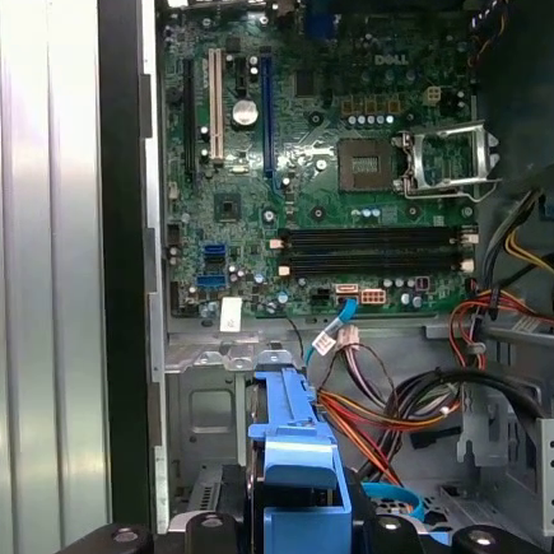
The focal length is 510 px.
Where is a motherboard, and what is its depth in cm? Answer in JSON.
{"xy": [291, 218], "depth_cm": 39.7}
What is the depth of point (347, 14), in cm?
39.6
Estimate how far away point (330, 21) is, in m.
0.391
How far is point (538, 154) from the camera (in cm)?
32.2
